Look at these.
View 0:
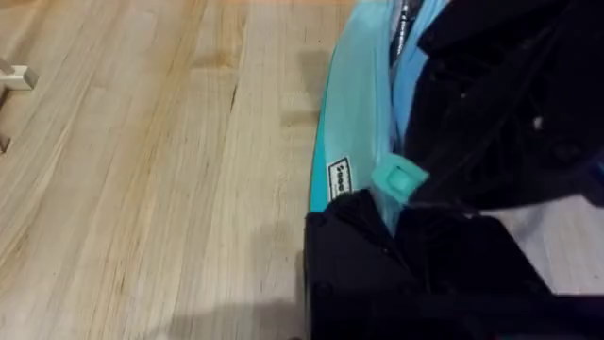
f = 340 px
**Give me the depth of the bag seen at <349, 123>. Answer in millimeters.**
206

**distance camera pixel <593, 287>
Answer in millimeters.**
238

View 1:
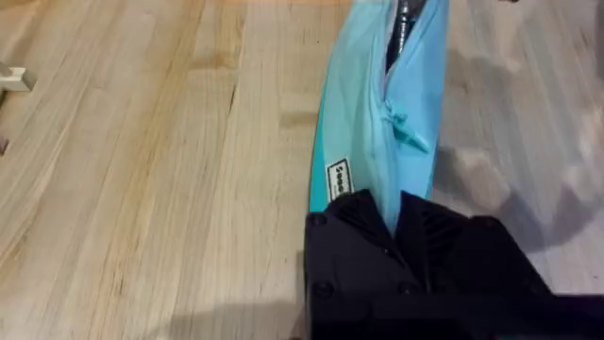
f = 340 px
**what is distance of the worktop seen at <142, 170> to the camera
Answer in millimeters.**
282

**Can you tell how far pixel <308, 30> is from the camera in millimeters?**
346

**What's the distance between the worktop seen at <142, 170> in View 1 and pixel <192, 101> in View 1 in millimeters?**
76

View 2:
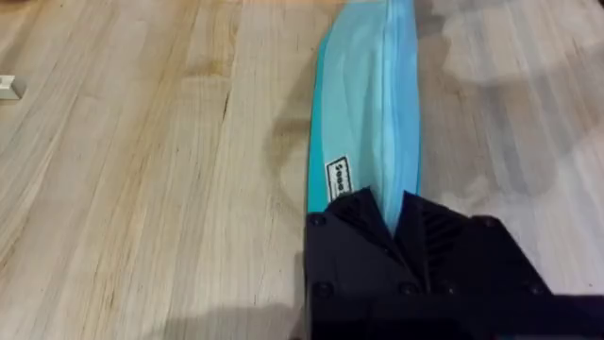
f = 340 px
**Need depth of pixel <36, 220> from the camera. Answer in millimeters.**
263

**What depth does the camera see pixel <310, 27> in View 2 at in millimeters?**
351

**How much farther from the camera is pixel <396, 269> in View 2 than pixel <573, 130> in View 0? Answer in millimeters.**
45

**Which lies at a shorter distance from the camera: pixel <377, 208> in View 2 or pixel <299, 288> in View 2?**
pixel <377, 208> in View 2

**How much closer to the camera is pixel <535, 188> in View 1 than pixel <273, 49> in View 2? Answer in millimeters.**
68

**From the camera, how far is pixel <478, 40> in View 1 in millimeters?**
337

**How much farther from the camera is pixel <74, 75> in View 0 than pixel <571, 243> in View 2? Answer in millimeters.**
72

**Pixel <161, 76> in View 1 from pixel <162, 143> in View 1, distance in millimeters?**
74

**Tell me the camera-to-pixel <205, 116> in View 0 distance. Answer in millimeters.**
304

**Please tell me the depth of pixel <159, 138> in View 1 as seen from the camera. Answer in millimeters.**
295

